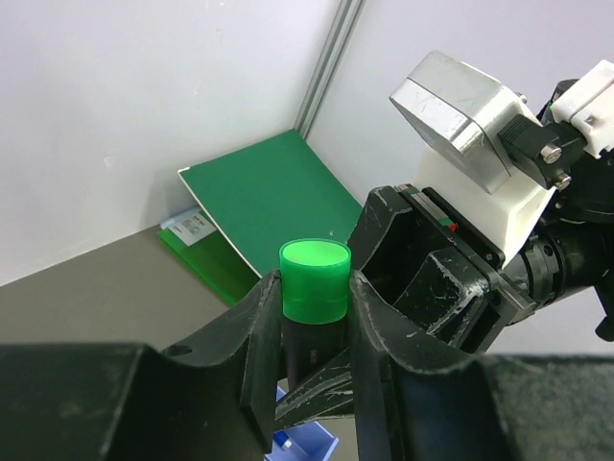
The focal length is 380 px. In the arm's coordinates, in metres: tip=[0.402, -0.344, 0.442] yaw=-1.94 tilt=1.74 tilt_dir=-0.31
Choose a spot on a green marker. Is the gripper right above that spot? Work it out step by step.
Green marker: at (314, 266)
Spot straight below the gripper: (314, 279)
Error right in the picture ~ -0.006 m
Error up in the picture ~ -0.011 m, ignoring height (the point only appears above the landing spot because of the viewpoint)
Picture right, in the arm's axes = (cos(yaw), sin(yaw)) = (cos(-1.94), sin(-1.94)) = (-0.361, -0.933)
Picture up, in the arm's axes = (-sin(yaw), cos(yaw)) = (0.933, -0.361)
Move = error right * picture right + error up * picture up = -0.006 * (-0.361, -0.933) + (-0.011) * (0.933, -0.361) = (-0.008, 0.010) m
New position = tip + move = (0.402, -0.344) + (-0.008, 0.010) = (0.394, -0.334) m
Distance to move = sqrt((-0.008)**2 + 0.010**2) = 0.013 m
Lined up (within 0.02 m)? 0.013 < 0.02, so yes
